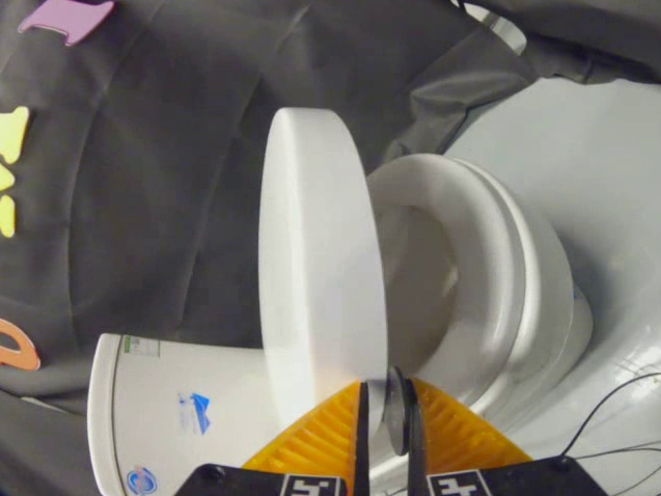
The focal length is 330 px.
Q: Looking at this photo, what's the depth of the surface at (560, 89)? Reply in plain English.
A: The surface at (560, 89) is at a depth of 0.580m.
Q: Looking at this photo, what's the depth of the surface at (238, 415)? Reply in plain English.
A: The surface at (238, 415) is at a depth of 0.450m.
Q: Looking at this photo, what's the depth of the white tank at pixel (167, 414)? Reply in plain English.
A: The white tank at pixel (167, 414) is at a depth of 0.398m.
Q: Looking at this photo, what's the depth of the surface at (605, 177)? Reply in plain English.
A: The surface at (605, 177) is at a depth of 0.473m.
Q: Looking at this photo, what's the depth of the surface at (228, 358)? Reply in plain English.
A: The surface at (228, 358) is at a depth of 0.558m.
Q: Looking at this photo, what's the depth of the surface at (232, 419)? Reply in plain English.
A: The surface at (232, 419) is at a depth of 0.438m.
